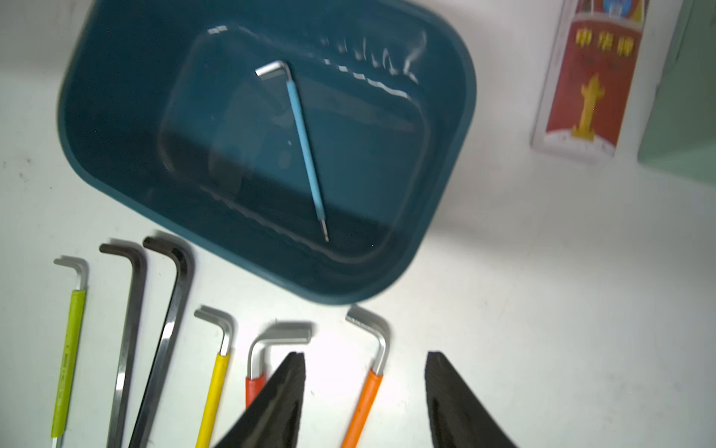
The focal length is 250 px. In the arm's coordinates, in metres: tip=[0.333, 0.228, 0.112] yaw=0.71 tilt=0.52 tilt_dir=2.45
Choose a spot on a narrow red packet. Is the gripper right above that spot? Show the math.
Narrow red packet: pixel (597, 44)
Where the gripper would land: (372, 298)
Error right in the picture ≈ 0.166 m
Error up in the picture ≈ 0.179 m
Picture right, in the arm's axes = (cos(yaw), sin(yaw)) = (cos(0.71), sin(0.71)) = (0.758, 0.652)
Picture up, in the arm's axes = (-sin(yaw), cos(yaw)) = (-0.652, 0.758)
Move = error right * picture right + error up * picture up = 0.166 * (0.758, 0.652) + 0.179 * (-0.652, 0.758) = (0.009, 0.244) m
New position = tip + move = (0.333, 0.228) + (0.009, 0.244) = (0.342, 0.472) m
Distance to move = sqrt(0.009^2 + 0.244^2) = 0.244 m
Lined up (within 0.02 m)? 0.244 >= 0.02, so no
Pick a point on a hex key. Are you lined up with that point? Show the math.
Hex key: pixel (157, 245)
Where the gripper would land: (372, 298)
Error right in the picture ≈ -0.182 m
Error up in the picture ≈ 0.039 m
Picture right, in the arm's axes = (cos(yaw), sin(yaw)) = (cos(0.71), sin(0.71)) = (0.758, 0.652)
Picture up, in the arm's axes = (-sin(yaw), cos(yaw)) = (-0.652, 0.758)
Move = error right * picture right + error up * picture up = -0.182 * (0.758, 0.652) + 0.039 * (-0.652, 0.758) = (-0.163, -0.089) m
New position = tip + move = (0.333, 0.228) + (-0.163, -0.089) = (0.170, 0.139) m
Distance to move = sqrt((-0.163)^2 + (-0.089)^2) = 0.186 m
Lined up (within 0.02 m)? 0.186 >= 0.02, so no
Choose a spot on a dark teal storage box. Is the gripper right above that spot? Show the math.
Dark teal storage box: pixel (180, 136)
Where the gripper would land: (372, 298)
Error right in the picture ≈ -0.168 m
Error up in the picture ≈ 0.128 m
Picture right, in the arm's axes = (cos(yaw), sin(yaw)) = (cos(0.71), sin(0.71)) = (0.758, 0.652)
Picture up, in the arm's axes = (-sin(yaw), cos(yaw)) = (-0.652, 0.758)
Move = error right * picture right + error up * picture up = -0.168 * (0.758, 0.652) + 0.128 * (-0.652, 0.758) = (-0.211, -0.013) m
New position = tip + move = (0.333, 0.228) + (-0.211, -0.013) = (0.122, 0.215) m
Distance to move = sqrt((-0.211)^2 + (-0.013)^2) = 0.211 m
Lined up (within 0.02 m)? 0.211 >= 0.02, so no
